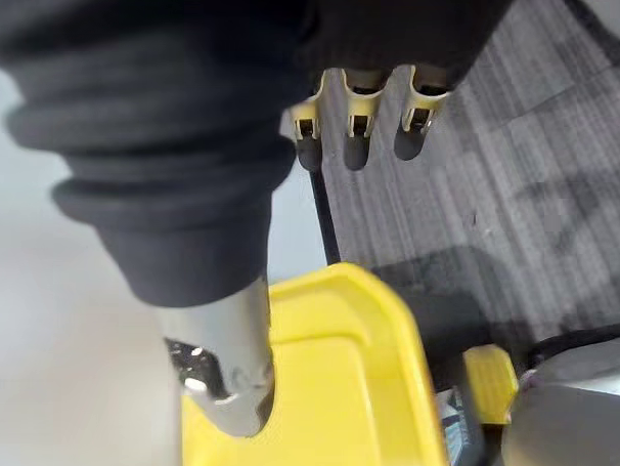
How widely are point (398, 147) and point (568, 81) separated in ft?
1.86

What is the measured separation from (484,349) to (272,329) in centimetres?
38.7

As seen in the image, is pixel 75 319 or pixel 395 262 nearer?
pixel 75 319

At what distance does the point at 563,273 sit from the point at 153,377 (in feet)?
2.07

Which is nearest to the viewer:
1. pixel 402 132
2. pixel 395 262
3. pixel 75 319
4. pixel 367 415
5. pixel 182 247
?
pixel 182 247

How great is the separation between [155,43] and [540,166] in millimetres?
658

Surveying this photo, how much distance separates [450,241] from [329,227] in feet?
1.04

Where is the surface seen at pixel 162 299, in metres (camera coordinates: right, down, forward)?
(-0.025, 0.011, 0.051)

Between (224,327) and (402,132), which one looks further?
(402,132)

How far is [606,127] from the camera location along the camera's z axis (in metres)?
0.49

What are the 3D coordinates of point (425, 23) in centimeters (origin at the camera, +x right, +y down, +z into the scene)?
(2.0, -3.7, 5.6)

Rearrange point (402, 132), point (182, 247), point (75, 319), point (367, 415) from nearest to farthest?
point (182, 247) < point (402, 132) < point (367, 415) < point (75, 319)

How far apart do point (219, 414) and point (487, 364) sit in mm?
563

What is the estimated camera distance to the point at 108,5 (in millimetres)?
33

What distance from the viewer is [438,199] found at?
65.2 centimetres

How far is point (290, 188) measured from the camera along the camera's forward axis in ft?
2.58

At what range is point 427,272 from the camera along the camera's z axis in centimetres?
64.7

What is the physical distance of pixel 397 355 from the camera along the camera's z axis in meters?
0.24

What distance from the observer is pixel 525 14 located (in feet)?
1.93

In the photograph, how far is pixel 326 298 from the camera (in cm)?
29.2

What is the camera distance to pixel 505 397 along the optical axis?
0.48 metres

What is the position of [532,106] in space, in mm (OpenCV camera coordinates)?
(395, -226, 563)

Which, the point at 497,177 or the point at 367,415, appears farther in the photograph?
the point at 497,177
